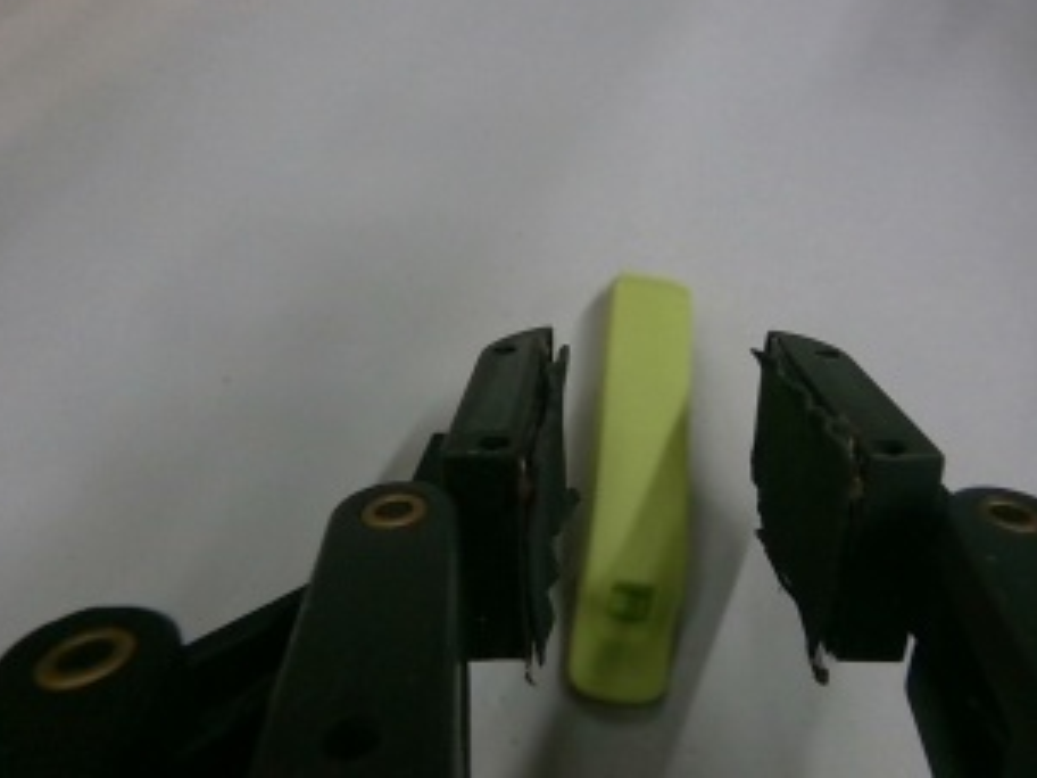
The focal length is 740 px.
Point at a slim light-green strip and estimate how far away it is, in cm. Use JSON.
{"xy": [632, 578], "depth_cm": 9.6}
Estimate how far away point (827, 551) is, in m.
0.074
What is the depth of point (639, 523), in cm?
9.9
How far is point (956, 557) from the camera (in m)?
0.064
